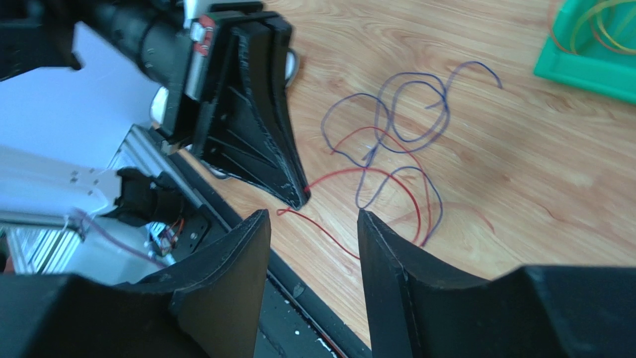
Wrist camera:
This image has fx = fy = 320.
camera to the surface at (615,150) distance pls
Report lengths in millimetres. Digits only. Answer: 318
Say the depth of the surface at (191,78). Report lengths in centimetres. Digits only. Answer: 17.8
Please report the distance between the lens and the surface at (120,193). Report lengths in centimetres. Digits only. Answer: 49.5
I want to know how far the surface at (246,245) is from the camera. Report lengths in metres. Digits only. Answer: 0.100
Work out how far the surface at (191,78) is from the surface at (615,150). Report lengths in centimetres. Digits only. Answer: 39.7
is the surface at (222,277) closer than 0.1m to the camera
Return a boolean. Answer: True
